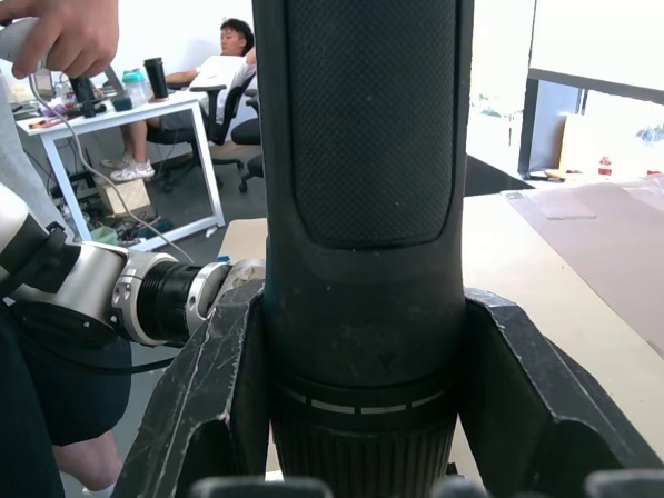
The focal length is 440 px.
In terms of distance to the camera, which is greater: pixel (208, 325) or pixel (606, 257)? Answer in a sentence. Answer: When pixel (208, 325) and pixel (606, 257) are compared by camera distance, the farther is pixel (606, 257).
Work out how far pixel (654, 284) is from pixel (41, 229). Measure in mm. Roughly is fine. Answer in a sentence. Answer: As the crow flies, pixel (654, 284) to pixel (41, 229) is 526 millimetres.
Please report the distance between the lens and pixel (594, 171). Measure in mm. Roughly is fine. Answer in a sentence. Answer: From where the picture was taken, pixel (594, 171) is about 1432 millimetres away.
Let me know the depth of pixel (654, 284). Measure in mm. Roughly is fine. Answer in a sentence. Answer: Pixel (654, 284) has a depth from the camera of 420 millimetres.
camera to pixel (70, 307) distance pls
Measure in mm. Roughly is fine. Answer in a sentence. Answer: The estimated depth of pixel (70, 307) from the camera is 293 millimetres.
